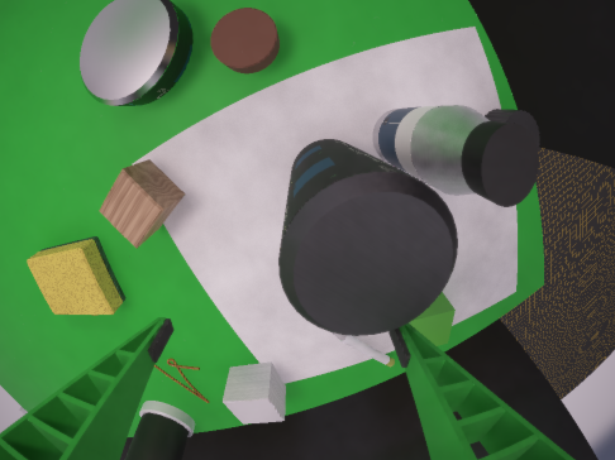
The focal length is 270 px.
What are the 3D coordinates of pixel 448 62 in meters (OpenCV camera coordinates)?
(0.107, -0.126, 0.161)

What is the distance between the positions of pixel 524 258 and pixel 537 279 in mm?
52

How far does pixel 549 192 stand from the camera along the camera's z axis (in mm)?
989

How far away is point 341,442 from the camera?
46.0 cm

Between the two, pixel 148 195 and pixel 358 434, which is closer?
pixel 148 195

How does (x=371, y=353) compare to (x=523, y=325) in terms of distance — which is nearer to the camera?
(x=371, y=353)

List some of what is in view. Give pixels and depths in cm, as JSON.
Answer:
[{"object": "pen", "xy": [366, 349], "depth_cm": 25.2}, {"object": "bottle", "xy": [459, 152], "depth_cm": 8.8}, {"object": "sponge", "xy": [77, 278], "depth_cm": 19.1}, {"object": "can", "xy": [362, 242], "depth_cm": 6.7}, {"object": "cylinder", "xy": [246, 41], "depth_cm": 13.6}, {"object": "block", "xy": [141, 201], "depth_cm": 15.5}]

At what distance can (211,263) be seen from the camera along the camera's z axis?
0.219 metres

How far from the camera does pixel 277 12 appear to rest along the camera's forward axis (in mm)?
147

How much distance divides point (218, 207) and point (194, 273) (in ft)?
0.218

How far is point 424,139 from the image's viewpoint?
10.5 centimetres

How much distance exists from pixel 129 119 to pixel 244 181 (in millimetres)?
108

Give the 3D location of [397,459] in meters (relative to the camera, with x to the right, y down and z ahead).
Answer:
(0.171, 0.431, 0.368)

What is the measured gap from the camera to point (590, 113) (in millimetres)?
279

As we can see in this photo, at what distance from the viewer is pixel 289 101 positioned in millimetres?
173

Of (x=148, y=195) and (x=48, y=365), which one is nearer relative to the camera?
(x=148, y=195)

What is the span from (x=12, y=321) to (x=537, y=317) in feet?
7.768

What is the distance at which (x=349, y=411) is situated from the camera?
52.4cm
